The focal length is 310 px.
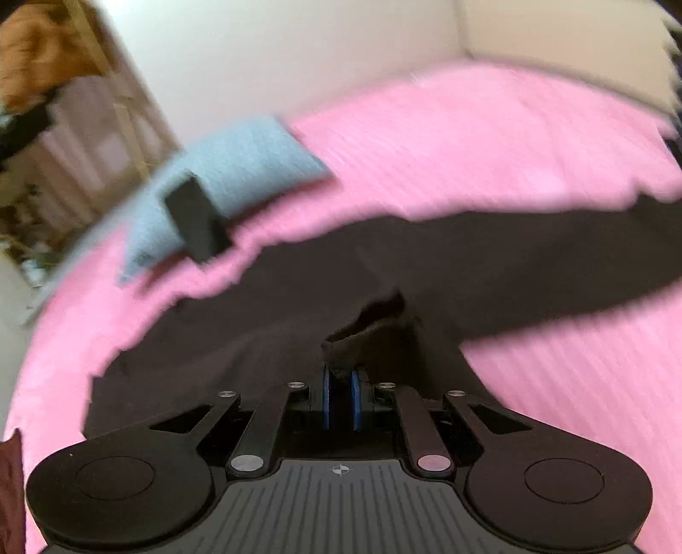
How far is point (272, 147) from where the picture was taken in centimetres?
46.9

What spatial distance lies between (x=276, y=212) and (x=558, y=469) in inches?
20.08

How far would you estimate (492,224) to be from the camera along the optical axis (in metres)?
0.317

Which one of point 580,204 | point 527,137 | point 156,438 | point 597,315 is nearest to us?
point 156,438

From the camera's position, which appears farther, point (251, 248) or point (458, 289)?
point (251, 248)

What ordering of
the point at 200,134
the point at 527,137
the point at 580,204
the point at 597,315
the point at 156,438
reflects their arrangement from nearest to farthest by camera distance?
the point at 156,438 → the point at 597,315 → the point at 580,204 → the point at 527,137 → the point at 200,134

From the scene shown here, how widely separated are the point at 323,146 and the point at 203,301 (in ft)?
1.384

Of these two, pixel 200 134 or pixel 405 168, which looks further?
pixel 200 134

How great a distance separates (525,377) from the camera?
0.673 feet

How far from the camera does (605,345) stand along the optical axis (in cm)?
18.6

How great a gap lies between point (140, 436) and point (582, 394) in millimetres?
259

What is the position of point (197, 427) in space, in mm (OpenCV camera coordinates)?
(-35, 33, 70)

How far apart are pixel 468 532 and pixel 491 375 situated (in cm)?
20.6

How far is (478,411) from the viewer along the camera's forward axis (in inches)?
3.09

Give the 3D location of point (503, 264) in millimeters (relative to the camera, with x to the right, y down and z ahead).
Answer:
(161, -29, 275)

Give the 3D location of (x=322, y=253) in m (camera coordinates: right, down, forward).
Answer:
(-0.017, -0.050, 0.389)

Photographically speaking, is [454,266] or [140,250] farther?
[140,250]

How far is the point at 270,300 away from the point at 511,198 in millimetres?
319

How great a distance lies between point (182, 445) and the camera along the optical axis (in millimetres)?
60

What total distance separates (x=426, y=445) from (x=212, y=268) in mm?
473

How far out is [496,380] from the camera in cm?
21.4

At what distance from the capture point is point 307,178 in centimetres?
47.8

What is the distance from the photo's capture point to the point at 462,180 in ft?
1.276
